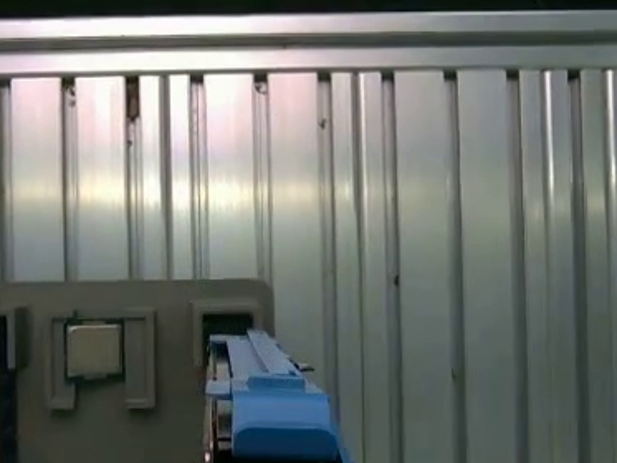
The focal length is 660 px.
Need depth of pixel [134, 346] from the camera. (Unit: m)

0.377 meters.

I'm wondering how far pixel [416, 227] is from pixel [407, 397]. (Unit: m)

0.106 meters.

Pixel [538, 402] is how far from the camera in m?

0.427 meters.

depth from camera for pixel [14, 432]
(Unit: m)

0.364 meters.

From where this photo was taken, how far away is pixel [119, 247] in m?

0.394 meters.

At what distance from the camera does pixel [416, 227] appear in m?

0.424 meters.

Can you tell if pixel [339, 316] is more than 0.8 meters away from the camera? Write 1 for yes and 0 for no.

0

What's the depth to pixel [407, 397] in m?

0.414 meters.

